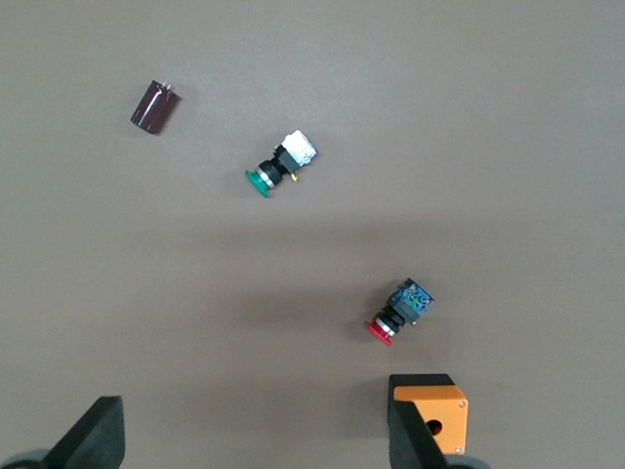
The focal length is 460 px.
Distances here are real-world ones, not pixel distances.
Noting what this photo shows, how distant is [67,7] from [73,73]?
6.8 centimetres

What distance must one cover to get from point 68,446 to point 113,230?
45.0 cm

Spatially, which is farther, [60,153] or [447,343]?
[447,343]

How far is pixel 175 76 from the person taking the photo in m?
0.500

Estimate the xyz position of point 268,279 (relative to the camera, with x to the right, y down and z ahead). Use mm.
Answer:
(-53, 54, 545)

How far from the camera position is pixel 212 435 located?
579 millimetres

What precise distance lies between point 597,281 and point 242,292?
0.431 meters

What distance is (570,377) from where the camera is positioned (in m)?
0.586

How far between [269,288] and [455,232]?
0.231 m

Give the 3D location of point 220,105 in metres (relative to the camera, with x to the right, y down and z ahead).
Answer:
(-0.104, -0.145, 0.507)

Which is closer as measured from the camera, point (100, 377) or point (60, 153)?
point (60, 153)

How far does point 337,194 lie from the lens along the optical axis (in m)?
0.531

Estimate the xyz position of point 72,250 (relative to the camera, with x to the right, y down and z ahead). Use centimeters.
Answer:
(-28.8, 2.0, 52.8)

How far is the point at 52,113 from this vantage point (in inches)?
19.66

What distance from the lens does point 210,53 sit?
1.630 feet

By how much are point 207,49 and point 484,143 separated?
0.328m

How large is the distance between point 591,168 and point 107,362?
0.628m

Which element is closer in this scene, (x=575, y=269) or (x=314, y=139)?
(x=314, y=139)

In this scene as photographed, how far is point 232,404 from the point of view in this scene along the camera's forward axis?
1.879 ft

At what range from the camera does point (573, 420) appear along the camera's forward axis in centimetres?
59.6

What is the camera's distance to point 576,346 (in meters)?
0.578
